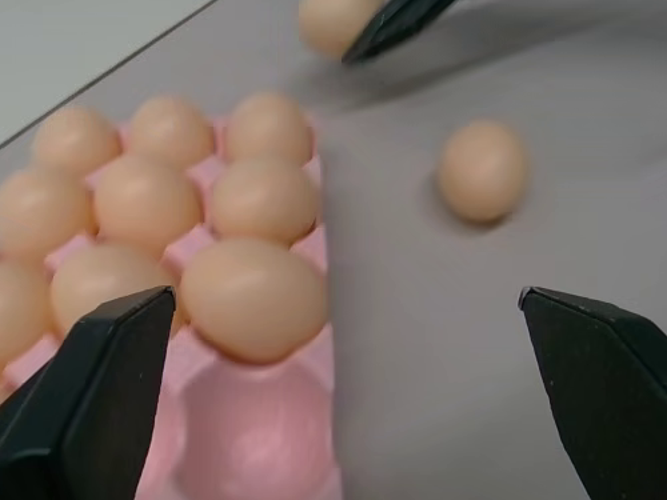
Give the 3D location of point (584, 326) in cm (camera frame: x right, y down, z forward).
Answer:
(3.9, 1.2, 8.5)

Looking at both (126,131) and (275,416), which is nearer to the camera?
(275,416)

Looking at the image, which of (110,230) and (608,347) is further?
(110,230)

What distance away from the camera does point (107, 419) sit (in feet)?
0.217

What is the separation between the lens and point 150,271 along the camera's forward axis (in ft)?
0.567

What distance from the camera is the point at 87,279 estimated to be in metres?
0.161

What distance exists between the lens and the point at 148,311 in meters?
0.084

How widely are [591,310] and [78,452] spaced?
0.077 meters

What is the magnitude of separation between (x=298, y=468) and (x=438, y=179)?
15.7cm

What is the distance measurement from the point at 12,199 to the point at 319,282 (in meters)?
0.123

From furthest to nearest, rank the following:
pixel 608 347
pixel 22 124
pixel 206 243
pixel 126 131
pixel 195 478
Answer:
pixel 22 124 → pixel 126 131 → pixel 206 243 → pixel 195 478 → pixel 608 347

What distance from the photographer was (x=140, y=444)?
0.255 ft

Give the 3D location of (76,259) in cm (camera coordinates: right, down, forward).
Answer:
(-8.4, 0.3, 16.7)

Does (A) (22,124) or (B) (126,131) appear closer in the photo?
(B) (126,131)

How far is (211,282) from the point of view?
159 millimetres

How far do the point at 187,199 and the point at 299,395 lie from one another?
0.306 ft

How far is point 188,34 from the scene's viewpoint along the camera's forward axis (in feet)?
1.196

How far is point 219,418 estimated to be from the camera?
0.150 meters

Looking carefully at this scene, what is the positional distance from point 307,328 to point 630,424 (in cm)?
10.6

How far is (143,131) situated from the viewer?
0.740 feet

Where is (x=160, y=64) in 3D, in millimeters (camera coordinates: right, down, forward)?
(-112, -120, 340)

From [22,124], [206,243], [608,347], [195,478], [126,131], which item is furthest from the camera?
[22,124]
